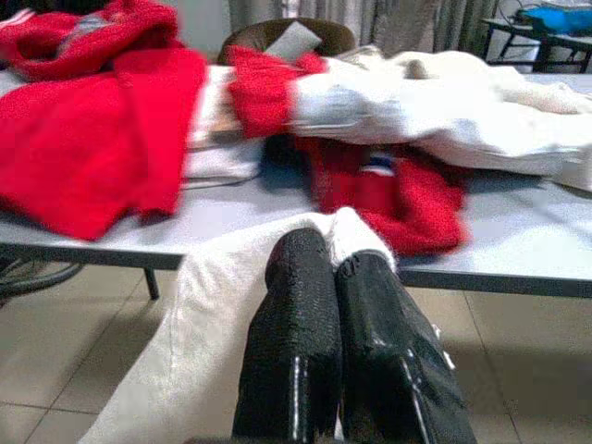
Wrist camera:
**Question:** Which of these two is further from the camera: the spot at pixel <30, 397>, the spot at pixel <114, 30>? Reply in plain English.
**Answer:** In terms of distance to the camera, between the spot at pixel <30, 397> and the spot at pixel <114, 30> the larger belongs to the spot at pixel <30, 397>.

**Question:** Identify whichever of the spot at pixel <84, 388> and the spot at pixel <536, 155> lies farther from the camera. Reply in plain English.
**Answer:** Of the spot at pixel <84, 388> and the spot at pixel <536, 155>, the one farther from the camera is the spot at pixel <84, 388>.

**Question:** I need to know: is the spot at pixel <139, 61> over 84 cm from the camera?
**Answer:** No

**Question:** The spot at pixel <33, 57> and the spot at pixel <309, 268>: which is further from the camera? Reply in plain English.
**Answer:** Between the spot at pixel <33, 57> and the spot at pixel <309, 268>, the greater distance from the camera belongs to the spot at pixel <33, 57>.

